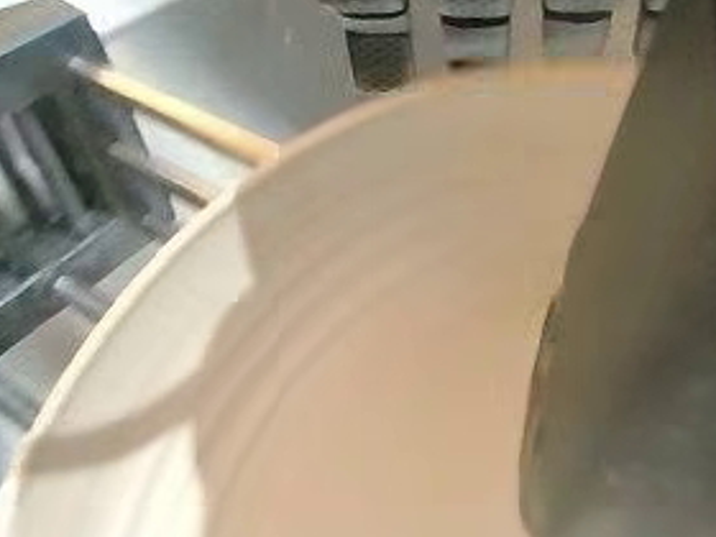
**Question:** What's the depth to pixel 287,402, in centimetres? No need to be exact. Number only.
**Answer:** 16

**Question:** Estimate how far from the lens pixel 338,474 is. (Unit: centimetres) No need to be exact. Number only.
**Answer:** 16

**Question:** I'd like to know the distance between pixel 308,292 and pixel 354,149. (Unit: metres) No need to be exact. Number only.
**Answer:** 0.03

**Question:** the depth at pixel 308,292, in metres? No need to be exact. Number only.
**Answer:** 0.16

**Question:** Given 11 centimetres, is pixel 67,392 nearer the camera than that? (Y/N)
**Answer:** N.

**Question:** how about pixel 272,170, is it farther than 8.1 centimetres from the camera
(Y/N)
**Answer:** Y.

